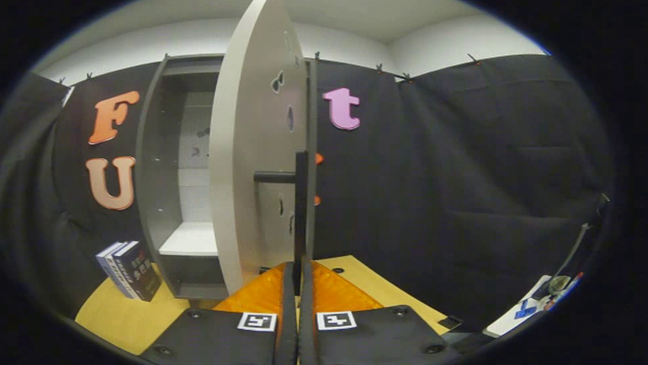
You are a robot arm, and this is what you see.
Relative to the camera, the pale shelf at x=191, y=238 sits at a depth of 525 millimetres.
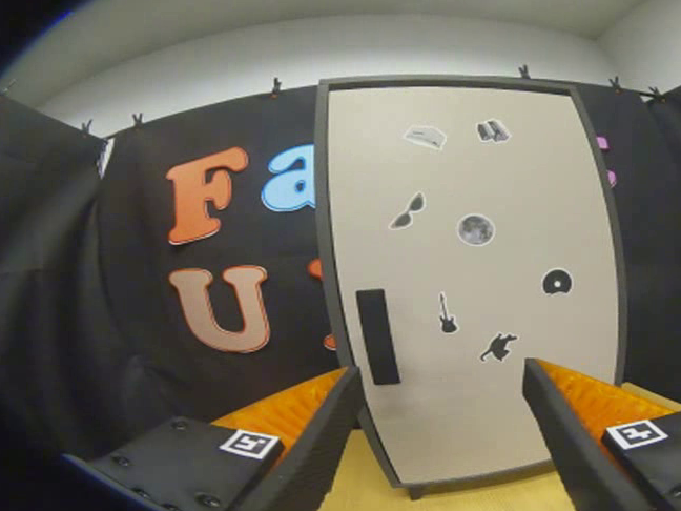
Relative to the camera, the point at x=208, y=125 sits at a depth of 1101 millimetres.
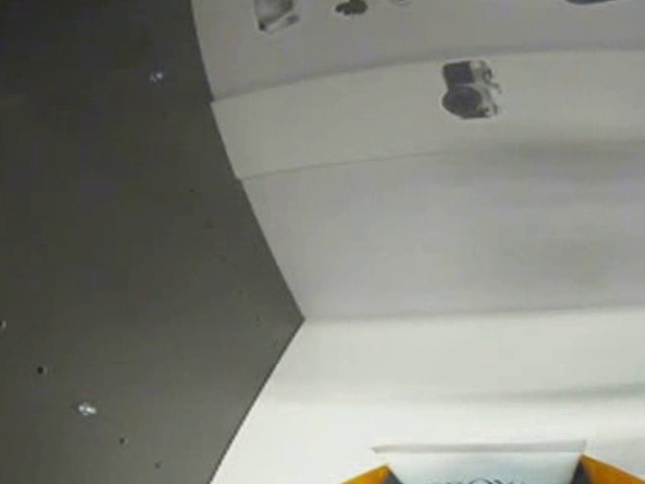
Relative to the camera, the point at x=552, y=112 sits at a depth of 305 millimetres.
